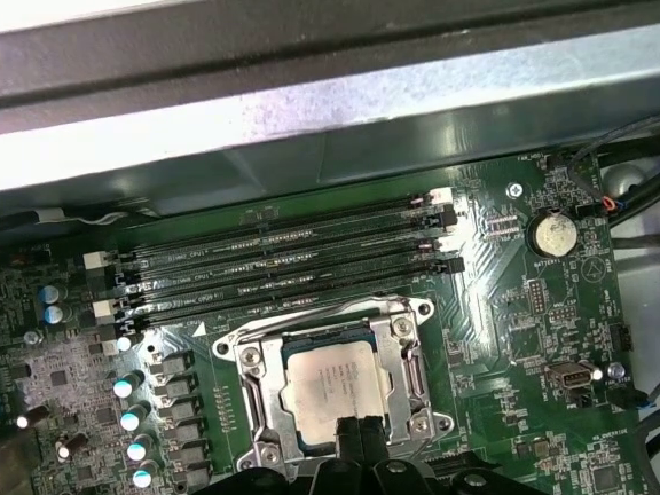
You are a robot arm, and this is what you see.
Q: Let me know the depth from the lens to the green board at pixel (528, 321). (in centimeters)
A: About 21.6 centimeters.
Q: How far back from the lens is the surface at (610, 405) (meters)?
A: Estimated at 0.219 meters.
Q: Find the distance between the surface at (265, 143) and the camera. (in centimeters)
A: Maybe 6.2 centimeters.
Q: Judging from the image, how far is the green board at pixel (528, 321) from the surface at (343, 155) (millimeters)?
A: Somewhere around 131 millimeters.
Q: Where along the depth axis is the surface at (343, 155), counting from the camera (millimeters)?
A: I'd estimate 149 millimeters.
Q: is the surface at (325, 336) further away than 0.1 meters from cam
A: yes
